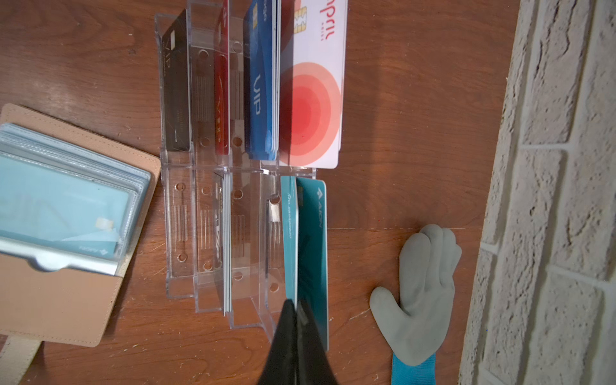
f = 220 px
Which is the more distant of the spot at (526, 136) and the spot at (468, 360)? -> The spot at (468, 360).
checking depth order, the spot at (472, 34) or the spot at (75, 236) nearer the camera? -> The spot at (75, 236).
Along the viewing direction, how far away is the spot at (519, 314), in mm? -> Approximately 284 millimeters.
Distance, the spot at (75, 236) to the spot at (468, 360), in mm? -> Approximately 522 millimeters.
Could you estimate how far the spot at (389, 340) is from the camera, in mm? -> Approximately 277 millimeters.
